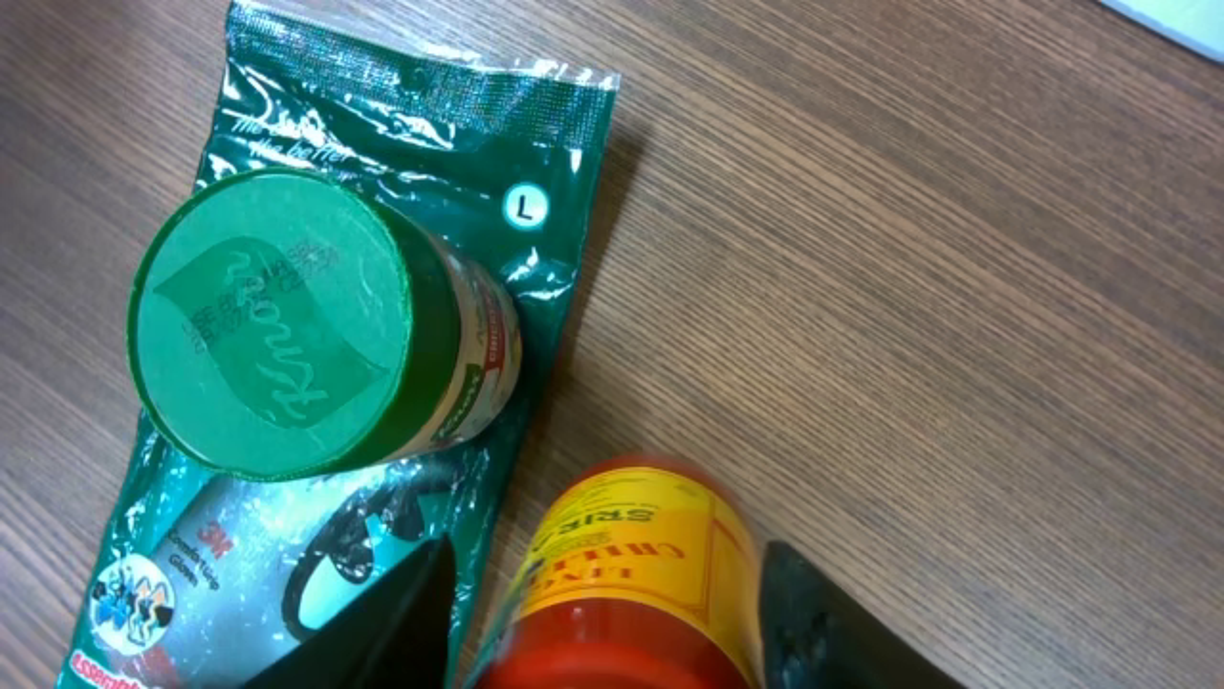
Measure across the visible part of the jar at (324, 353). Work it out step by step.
Real span ≈ 6.3 cm
Edge pixels: (295, 170), (344, 470)
Span in pixels = √((344 - 295)² + (470 - 170)²) = 304 px
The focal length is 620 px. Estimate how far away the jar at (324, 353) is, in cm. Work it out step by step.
Depth = focal length · real span / span in pixels = 620 · 6.3 / 304 = 12.8 cm
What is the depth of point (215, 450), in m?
0.128
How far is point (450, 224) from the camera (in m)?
0.208
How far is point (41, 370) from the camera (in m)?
0.238
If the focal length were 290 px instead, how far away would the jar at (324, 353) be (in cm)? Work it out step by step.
Depth = focal length · real span / span in pixels = 290 · 6.3 / 304 = 6.0 cm
